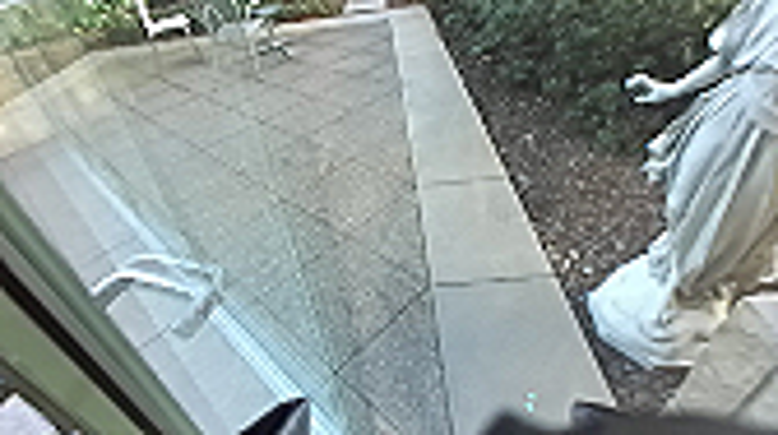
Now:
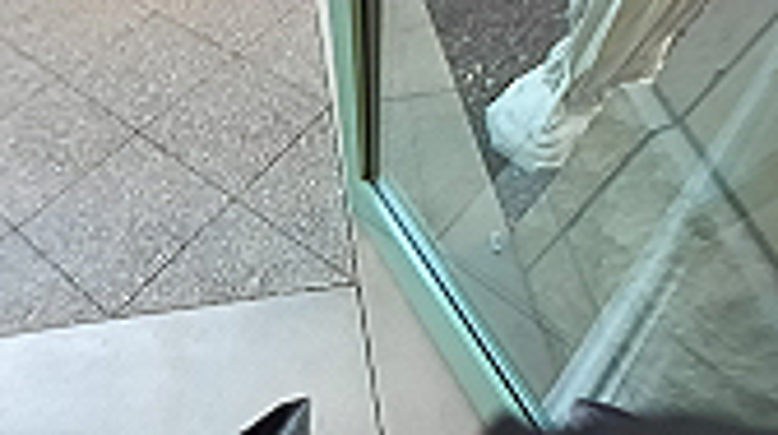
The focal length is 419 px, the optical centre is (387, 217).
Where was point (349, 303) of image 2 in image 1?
out of view
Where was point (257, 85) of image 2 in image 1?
[363, 264]
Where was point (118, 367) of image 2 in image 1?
out of view
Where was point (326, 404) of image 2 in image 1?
out of view
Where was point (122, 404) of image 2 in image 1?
out of view
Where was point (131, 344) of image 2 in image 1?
out of view
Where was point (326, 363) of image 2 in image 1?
out of view
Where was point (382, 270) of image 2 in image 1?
out of view
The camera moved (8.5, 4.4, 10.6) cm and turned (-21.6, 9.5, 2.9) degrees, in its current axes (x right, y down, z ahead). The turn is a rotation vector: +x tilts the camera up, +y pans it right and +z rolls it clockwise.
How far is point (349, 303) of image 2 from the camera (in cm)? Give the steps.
Match in image 1: out of view, so can't triangulate
Estimated depth ≈ 109.3 cm
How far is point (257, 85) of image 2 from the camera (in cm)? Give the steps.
Match in image 1: (363, 264)
Lens distortion: small
Without the rotation = (363, 264) rotated by (21.6, -9.5, -2.9) degrees = (288, 105)
Disparity in x = 288 - 257 = 31 px
Pixels from centre = 288 - 387 = -99 px
Depth = (focal length × move right - pixels from centre × move ahead) / disparity = (419 × 8.5 - (-99) × 10.6) / 31 = (3561.5 - (-1049.4)) / 31 = 4610.9 / 31 = 148.7 cm
